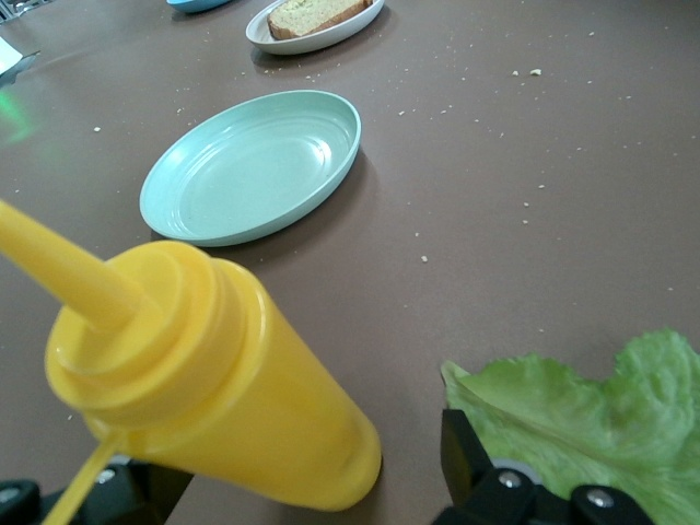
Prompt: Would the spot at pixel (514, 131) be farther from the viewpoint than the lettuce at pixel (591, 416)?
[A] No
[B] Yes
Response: B

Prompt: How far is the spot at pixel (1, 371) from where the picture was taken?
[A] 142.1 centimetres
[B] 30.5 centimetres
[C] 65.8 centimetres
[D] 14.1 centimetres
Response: B

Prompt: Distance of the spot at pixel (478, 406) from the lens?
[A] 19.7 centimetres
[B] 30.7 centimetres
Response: A

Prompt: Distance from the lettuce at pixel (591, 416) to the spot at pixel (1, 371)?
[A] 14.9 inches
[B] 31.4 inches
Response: A

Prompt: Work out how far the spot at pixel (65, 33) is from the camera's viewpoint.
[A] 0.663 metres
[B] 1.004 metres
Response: B

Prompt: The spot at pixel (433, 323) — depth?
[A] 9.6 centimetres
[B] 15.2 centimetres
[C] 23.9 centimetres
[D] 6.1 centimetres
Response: C

